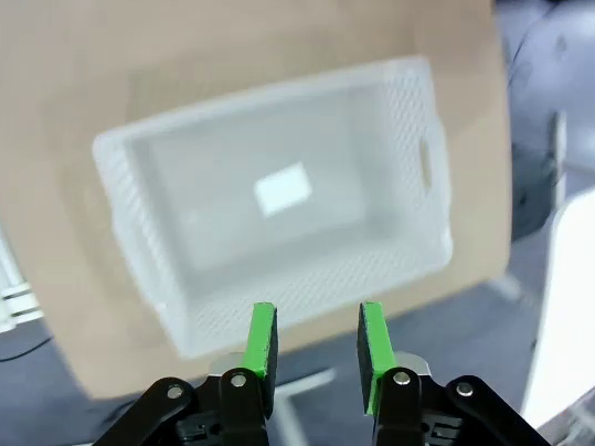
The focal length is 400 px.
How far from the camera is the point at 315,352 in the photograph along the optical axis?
5.348 feet

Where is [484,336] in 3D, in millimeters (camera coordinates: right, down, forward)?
(988, 600, 1900)

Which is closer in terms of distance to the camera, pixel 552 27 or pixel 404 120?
pixel 404 120

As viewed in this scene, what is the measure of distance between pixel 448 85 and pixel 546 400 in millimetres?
739

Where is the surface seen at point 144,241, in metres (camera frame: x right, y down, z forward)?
(-0.137, 0.016, 0.338)

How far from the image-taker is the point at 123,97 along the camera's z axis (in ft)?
1.085

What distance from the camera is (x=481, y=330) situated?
6.164 ft

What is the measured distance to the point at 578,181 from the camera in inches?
69.51

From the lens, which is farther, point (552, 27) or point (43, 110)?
point (552, 27)

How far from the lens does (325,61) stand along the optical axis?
0.372m

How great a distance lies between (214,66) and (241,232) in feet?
0.541

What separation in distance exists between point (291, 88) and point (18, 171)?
27.4 cm

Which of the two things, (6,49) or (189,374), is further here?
(189,374)

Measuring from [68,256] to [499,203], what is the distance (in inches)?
20.55

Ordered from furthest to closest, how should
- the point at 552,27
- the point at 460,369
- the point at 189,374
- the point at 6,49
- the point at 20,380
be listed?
the point at 460,369 → the point at 552,27 → the point at 20,380 → the point at 189,374 → the point at 6,49

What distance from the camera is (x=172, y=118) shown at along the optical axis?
30.4 centimetres

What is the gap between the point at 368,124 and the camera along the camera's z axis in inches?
15.94

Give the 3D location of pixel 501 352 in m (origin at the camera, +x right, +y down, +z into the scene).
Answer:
(1.174, 0.746, 2.005)

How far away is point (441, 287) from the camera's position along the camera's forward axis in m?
0.499

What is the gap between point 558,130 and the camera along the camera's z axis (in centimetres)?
157.1

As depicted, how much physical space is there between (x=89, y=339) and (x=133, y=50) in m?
0.304

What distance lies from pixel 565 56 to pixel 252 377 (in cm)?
211.0

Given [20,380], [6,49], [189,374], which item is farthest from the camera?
[20,380]
